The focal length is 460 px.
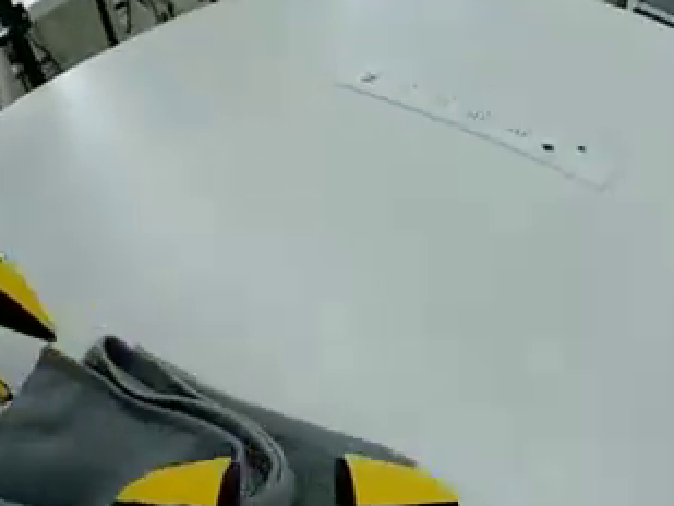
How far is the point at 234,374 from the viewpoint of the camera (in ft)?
0.79

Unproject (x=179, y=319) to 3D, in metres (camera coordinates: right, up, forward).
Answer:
(-0.095, -0.041, 0.267)

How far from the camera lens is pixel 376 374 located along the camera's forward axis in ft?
0.77

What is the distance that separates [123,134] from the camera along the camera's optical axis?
0.44 metres

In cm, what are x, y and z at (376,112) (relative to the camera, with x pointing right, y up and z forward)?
(3.9, 13.1, 41.7)

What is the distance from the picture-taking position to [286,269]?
29.1cm

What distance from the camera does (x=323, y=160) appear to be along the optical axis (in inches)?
14.50

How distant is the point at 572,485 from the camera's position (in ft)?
0.60

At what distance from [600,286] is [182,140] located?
0.37 metres

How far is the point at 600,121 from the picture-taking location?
39.0 centimetres

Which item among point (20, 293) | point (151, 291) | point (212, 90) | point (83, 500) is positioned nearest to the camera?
point (83, 500)

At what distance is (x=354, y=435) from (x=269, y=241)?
0.15 meters

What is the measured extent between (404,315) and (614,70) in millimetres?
460

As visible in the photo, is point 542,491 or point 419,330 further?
point 419,330

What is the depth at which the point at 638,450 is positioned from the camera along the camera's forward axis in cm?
18.7

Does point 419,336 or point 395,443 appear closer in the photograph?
point 395,443

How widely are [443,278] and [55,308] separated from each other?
26.3 centimetres

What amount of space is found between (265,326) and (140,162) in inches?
9.08

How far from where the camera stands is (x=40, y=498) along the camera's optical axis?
0.530 ft

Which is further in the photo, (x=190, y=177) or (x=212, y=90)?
(x=212, y=90)

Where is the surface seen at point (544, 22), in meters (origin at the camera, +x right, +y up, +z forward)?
(0.324, 0.341, 0.583)

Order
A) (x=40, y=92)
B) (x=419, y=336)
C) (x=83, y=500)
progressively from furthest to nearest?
(x=40, y=92)
(x=419, y=336)
(x=83, y=500)

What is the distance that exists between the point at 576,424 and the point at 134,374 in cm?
23.2
